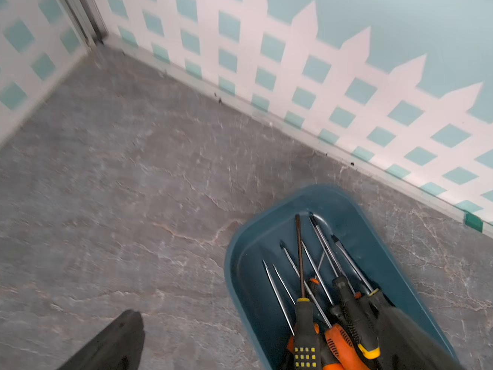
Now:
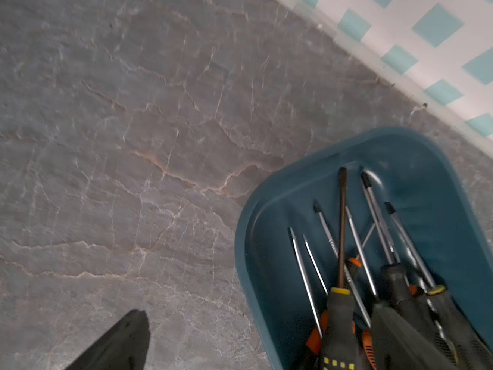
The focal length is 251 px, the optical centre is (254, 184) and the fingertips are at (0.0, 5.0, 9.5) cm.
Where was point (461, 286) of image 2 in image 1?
[388, 286]
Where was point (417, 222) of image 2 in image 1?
[351, 246]
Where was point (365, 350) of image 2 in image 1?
[327, 343]
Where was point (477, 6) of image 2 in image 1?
[360, 104]
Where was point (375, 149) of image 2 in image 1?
[313, 200]
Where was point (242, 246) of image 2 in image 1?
[229, 277]
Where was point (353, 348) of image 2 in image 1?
[314, 338]
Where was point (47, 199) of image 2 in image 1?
[94, 264]
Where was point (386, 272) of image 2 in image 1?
[334, 283]
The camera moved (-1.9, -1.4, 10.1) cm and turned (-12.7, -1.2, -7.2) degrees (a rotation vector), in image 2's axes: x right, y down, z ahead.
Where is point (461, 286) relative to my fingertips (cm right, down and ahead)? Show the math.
Same point in image 1: (388, 286)
Lens distortion: small
With the camera's turn undone = (388, 286) rotated by (12.7, 1.2, 7.2) degrees = (376, 241)
Disparity in x = 376 - 461 = -85 px
Pixels from centre = 376 - 254 = 122 px
Depth = (focal length * move right - pixels from centre * move ahead) / disparity = (251 * (-1.9) - 122 * 10.1) / (-85) = (-476.9 - 1232.2) / (-85) = -1709.1 / (-85) = 20.1 cm
Right of the camera ~ 16.7 cm
Down from the camera ~ 7.7 cm
From the fingertips = (right, down, depth) - fingertips = (16.7, 7.7, 20.1) - (0.0, 5.0, 9.5) = (16.7, 2.7, 10.6) cm
Between the fingers? no
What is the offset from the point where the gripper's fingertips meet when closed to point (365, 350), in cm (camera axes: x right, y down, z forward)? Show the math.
Same point in image 1: (327, 343)
Lens distortion: small
With the camera's turn undone = (327, 343) rotated by (12.7, 1.2, 7.2) degrees = (309, 281)
Disparity in y = 281 - 350 = -69 px
Pixels from centre = 281 - 184 = 97 px
Depth = (focal length * move down - pixels from centre * move ahead) / disparity = (251 * (-1.4) - 97 * 10.1) / (-69) = (-351.4 - 979.7) / (-69) = -1331.1 / (-69) = 19.3 cm
Right of the camera ~ 8.5 cm
Down from the camera ~ 12.0 cm
From the fingertips = (right, down, depth) - fingertips = (8.5, 12.0, 19.3) - (0.0, 5.0, 9.5) = (8.5, 7.0, 9.8) cm
Between the fingers? no
